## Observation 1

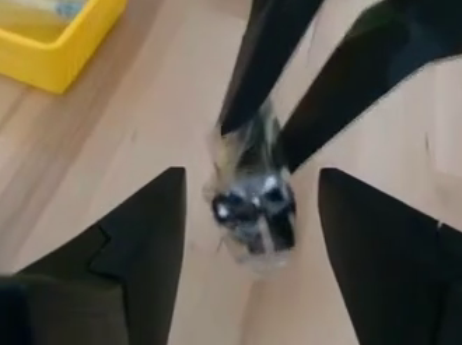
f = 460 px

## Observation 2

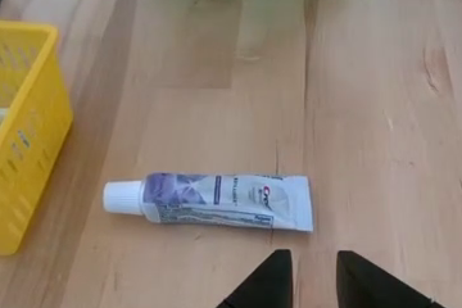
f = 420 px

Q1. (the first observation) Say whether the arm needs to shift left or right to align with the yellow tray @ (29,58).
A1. Left

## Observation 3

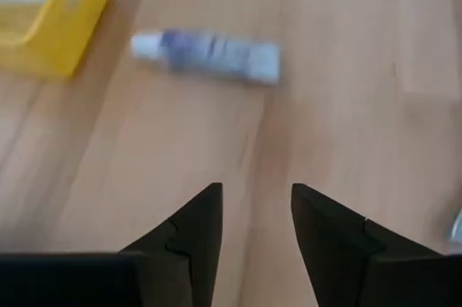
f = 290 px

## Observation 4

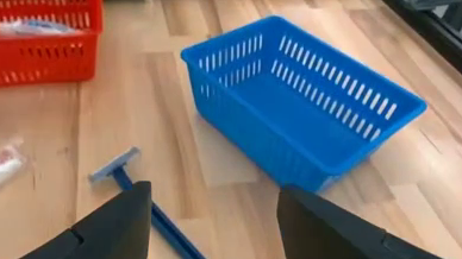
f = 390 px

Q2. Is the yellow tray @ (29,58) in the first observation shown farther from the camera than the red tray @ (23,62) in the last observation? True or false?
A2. False

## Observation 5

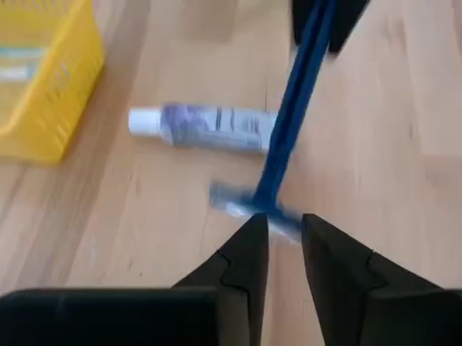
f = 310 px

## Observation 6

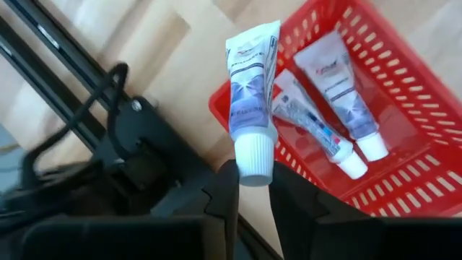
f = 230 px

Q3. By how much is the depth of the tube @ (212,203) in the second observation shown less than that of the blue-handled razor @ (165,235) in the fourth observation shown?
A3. 5cm

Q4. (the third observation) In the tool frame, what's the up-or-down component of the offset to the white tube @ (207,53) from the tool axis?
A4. 5cm up

